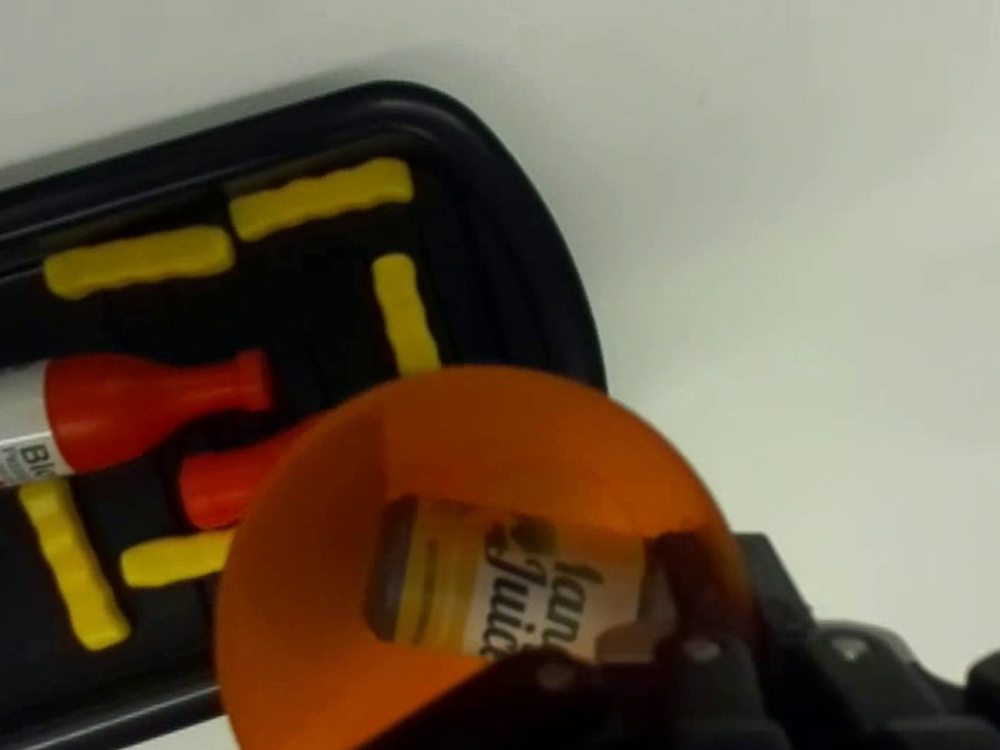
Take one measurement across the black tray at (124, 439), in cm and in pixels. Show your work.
Real size ≈ 15.3 cm
Endpoints: (38, 183), (215, 711)
Size in pixels = √((215 − 38)² + (711 − 183)²) = 557 px
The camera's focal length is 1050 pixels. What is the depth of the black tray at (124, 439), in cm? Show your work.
Distance = focal length × real size / size in pixels = 1050 × 15.3 / 557 = 28.8 cm
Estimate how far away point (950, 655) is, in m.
0.33
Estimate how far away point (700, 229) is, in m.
0.32
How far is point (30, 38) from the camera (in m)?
0.31
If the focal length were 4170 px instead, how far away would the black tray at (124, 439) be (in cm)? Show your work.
Distance = focal length × real size / size in pixels = 4170 × 15.3 / 557 = 114.5 cm
